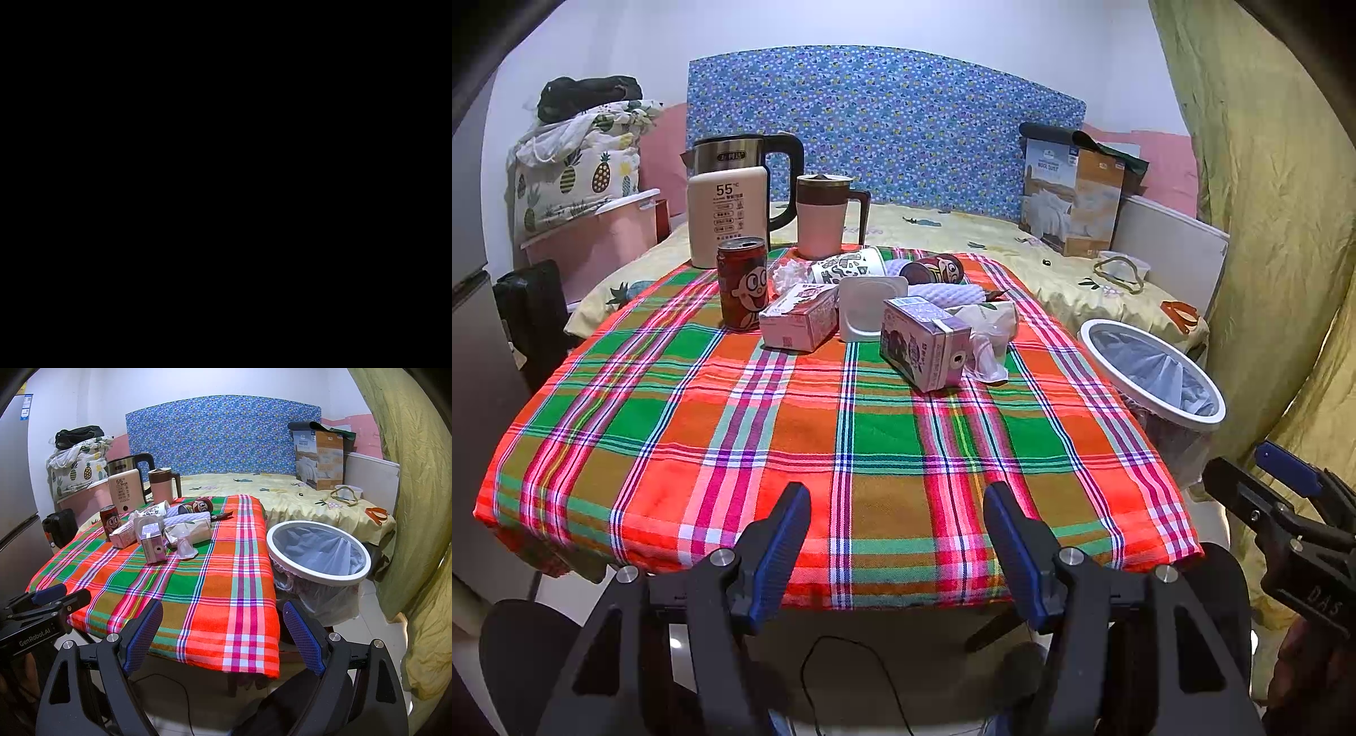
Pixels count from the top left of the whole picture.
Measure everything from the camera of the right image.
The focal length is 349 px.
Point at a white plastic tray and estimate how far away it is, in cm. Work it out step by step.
Pixel: (870, 305)
Edge pixels: (873, 276), (874, 341)
Apparent size = sqrt((874 - 873)**2 + (341 - 276)**2) = 65 px
True size ~ 6.1 cm
Distance from the camera = focal length * true size / apparent size = 349 * 6.1 / 65 = 32.8 cm
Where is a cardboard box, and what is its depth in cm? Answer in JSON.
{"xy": [1074, 193], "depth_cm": 110.7}
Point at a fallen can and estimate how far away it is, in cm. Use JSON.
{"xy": [933, 270], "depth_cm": 38.9}
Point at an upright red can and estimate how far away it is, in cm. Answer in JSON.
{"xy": [742, 282], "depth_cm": 29.0}
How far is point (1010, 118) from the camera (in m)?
1.223
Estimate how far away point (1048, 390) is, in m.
0.294
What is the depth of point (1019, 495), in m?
0.198
